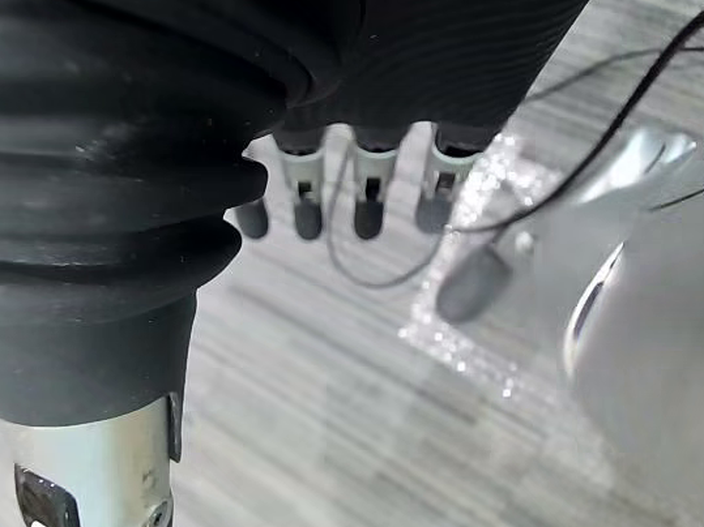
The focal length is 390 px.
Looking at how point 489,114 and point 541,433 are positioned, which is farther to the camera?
point 541,433

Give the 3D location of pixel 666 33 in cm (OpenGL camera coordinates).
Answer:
(39.6, 29.1, -54.0)

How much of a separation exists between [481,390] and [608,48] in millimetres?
480

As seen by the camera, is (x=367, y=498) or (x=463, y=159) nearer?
(x=463, y=159)

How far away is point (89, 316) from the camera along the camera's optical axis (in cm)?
5.3

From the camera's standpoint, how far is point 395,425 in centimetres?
58.0

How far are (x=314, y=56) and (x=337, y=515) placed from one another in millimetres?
669

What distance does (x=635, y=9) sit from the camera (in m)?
0.549

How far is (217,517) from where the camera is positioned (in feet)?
2.041

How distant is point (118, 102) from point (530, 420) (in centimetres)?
61.9

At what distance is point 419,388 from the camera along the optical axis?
0.577m

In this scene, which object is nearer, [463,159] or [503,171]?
[463,159]

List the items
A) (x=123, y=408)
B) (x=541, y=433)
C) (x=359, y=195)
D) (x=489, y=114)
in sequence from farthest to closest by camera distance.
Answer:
(x=541, y=433)
(x=359, y=195)
(x=489, y=114)
(x=123, y=408)

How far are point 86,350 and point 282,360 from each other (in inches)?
22.85

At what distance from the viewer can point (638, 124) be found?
1.775 ft

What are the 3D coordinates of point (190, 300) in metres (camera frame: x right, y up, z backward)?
(-0.031, -0.007, -0.073)

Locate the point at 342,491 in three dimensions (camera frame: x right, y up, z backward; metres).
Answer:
(-0.014, -0.347, -0.587)

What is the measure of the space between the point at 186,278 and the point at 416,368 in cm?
55.3

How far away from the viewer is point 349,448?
1.933ft

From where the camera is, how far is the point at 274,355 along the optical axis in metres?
0.619

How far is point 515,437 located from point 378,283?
28.1 centimetres

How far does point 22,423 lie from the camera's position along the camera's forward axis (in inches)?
2.32

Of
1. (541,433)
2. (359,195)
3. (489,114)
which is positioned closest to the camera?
(489,114)
